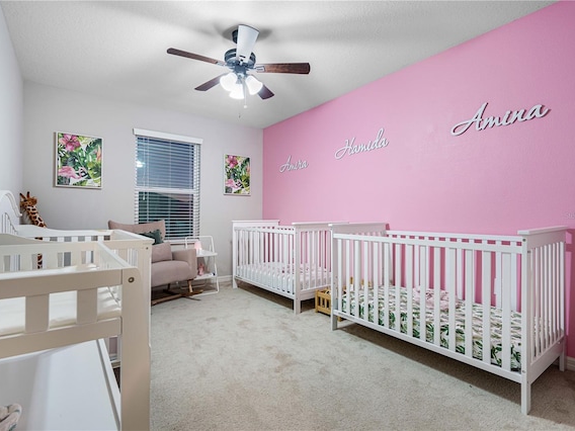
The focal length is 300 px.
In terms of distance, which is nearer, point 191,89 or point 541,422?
point 541,422

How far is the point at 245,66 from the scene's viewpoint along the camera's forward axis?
2218mm

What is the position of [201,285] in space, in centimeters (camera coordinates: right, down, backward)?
(-113, 92, -383)

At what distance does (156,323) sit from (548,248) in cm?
284

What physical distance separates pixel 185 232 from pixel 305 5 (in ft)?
9.65

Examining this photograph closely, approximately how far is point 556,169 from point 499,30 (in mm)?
1065

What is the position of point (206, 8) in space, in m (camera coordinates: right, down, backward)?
(-0.52, -1.32, -1.87)

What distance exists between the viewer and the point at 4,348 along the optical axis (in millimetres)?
651

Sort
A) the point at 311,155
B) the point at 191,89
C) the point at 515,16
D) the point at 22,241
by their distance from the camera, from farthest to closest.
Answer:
1. the point at 311,155
2. the point at 191,89
3. the point at 515,16
4. the point at 22,241

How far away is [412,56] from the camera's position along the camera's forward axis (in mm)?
2530

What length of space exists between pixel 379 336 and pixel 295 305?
804 mm

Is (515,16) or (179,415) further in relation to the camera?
(515,16)

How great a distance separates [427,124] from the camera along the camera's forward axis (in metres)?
2.58

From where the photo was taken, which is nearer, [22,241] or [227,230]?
[22,241]

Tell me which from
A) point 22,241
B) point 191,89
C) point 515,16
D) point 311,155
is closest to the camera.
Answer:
point 22,241

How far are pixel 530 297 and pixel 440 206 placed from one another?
1117mm

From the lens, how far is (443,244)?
5.86 feet

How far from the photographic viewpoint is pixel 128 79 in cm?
280

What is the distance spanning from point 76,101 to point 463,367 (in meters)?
4.14

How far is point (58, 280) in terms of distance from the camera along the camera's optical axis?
0.69 metres

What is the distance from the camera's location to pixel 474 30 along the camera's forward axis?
220 cm

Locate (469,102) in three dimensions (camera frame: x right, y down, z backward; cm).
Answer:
(139, -87, -233)

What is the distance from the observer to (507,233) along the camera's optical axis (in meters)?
2.13
